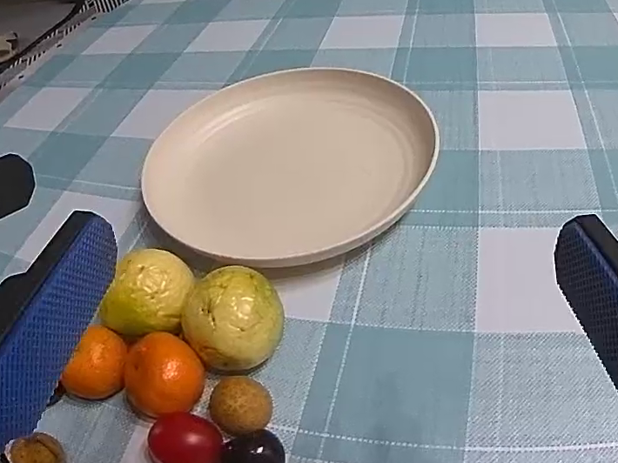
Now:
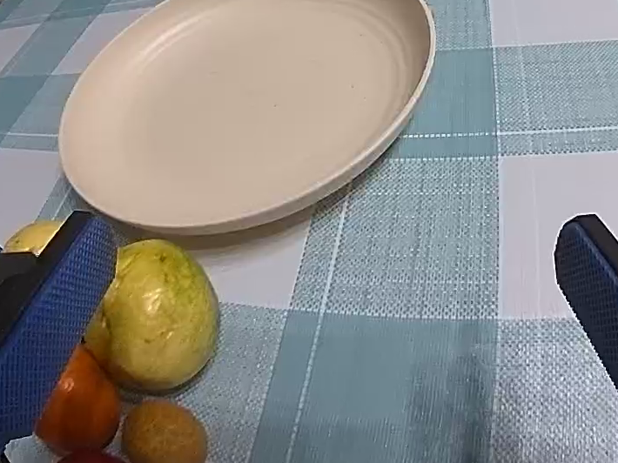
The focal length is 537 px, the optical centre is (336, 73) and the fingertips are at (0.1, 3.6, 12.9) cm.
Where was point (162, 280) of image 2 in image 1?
[254, 290]
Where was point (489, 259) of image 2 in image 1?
[469, 295]
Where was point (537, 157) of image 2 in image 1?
[506, 229]
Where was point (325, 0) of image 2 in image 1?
[350, 103]
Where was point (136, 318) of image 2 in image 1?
[235, 314]
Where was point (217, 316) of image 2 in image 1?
[283, 320]
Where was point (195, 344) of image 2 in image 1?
[271, 335]
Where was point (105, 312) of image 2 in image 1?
[210, 309]
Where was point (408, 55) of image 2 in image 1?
[416, 151]
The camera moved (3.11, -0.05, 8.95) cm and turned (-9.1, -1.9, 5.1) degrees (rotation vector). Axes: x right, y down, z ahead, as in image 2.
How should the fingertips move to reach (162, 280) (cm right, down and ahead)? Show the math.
In image 1: (254, 290)
Lens distortion: too large to triangulate
Depth ≈ 15.3 cm
Right of the camera ≈ -5.5 cm
Down from the camera ≈ 6.5 cm
Offset = (right, down, depth) − fingertips = (-5.5, 6.5, 15.3) − (0.1, 3.6, 12.9) = (-5.6, 2.9, 2.4) cm
Between the fingers? no
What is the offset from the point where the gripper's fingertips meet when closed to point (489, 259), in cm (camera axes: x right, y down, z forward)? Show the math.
In image 1: (469, 295)
Lens distortion: too large to triangulate
Depth ≈ 17.8 cm
Right of the camera ≈ 5.5 cm
Down from the camera ≈ 6.6 cm
Offset = (right, down, depth) − fingertips = (5.5, 6.6, 17.8) − (0.1, 3.6, 12.9) = (5.4, 3.0, 4.9) cm
Between the fingers? no
